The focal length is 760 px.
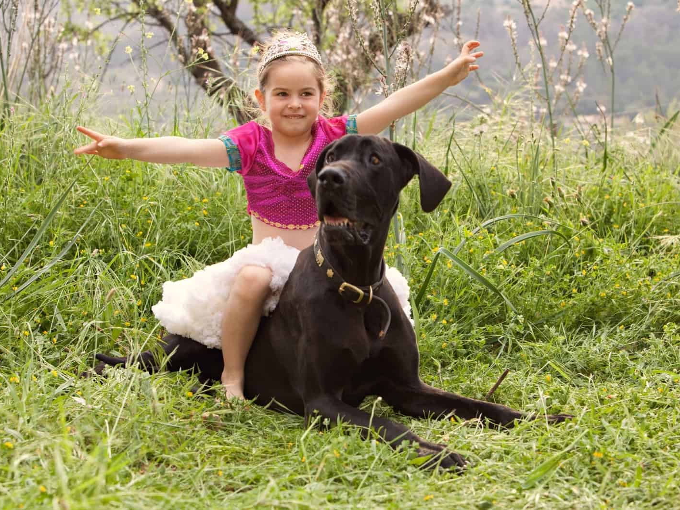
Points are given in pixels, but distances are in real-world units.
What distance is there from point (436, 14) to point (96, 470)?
6300mm

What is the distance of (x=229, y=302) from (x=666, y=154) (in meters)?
4.20

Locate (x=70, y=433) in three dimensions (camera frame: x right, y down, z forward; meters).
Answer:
(-0.86, 0.57, 2.45)

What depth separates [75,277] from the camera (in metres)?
3.99

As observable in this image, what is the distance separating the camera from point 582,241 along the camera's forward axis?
433 cm

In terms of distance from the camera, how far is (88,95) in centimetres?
436

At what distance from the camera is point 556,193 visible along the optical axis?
187 inches

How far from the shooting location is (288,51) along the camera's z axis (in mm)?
3314

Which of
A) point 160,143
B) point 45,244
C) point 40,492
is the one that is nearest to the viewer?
point 40,492

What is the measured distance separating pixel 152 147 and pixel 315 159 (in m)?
0.68

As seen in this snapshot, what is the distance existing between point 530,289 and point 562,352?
1.68ft

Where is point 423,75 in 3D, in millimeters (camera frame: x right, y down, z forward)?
(848, -1824, 7756)

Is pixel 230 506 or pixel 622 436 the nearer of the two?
pixel 230 506

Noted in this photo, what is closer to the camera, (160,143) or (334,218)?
(334,218)

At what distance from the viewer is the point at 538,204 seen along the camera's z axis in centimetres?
473

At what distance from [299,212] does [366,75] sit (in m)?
5.49

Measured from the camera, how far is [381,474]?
2310 mm

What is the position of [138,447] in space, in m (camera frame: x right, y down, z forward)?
(-0.62, 0.59, 2.37)

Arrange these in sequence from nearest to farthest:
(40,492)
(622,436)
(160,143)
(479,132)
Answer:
1. (40,492)
2. (622,436)
3. (160,143)
4. (479,132)

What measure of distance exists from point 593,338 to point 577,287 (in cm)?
48

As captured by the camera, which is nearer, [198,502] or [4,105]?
[198,502]

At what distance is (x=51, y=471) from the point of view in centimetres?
212

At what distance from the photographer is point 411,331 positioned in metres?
2.99
